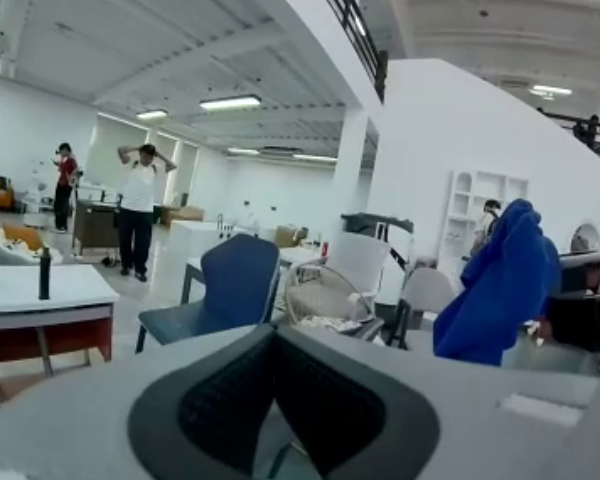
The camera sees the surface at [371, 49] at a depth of 3.2 m.
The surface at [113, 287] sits 2.4 m from the camera.
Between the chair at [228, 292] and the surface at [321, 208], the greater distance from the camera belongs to the surface at [321, 208].
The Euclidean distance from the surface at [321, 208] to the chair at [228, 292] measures 4.8 m.
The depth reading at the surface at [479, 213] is 3.0 m.
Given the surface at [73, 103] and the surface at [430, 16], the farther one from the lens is the surface at [430, 16].
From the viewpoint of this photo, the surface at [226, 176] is 5.7 m away.
